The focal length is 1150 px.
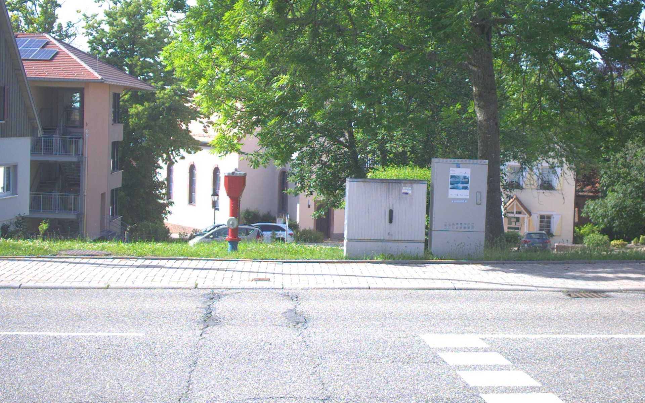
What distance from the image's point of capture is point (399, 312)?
11.6 m

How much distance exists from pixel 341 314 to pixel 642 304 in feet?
11.7

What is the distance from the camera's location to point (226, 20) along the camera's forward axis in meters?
16.4

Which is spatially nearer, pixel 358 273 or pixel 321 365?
pixel 321 365

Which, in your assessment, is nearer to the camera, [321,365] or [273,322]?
[321,365]

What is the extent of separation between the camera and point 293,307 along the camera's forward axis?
11873mm

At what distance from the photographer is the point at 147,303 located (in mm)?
12091

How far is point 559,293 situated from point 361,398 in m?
6.50

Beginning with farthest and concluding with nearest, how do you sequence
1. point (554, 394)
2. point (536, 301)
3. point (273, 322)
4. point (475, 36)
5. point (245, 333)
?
point (475, 36) > point (536, 301) > point (273, 322) > point (245, 333) > point (554, 394)

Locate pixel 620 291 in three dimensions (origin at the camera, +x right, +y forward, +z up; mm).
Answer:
(3546, 13615, -1108)

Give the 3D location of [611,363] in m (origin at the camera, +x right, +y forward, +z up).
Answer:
(2.28, 9.01, -1.29)

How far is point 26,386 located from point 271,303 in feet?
15.3

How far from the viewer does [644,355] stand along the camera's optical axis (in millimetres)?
9332

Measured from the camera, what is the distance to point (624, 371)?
8.65 metres

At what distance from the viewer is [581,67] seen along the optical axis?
66.5 ft

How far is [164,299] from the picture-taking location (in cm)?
1247

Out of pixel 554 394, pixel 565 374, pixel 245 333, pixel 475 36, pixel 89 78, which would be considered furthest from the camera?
pixel 89 78

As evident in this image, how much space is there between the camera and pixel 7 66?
146 feet

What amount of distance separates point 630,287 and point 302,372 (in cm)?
675

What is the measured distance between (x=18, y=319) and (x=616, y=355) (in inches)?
217

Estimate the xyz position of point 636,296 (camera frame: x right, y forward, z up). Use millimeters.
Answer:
(3667, 13336, -1137)

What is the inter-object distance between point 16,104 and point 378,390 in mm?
40004

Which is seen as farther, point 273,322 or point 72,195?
point 72,195
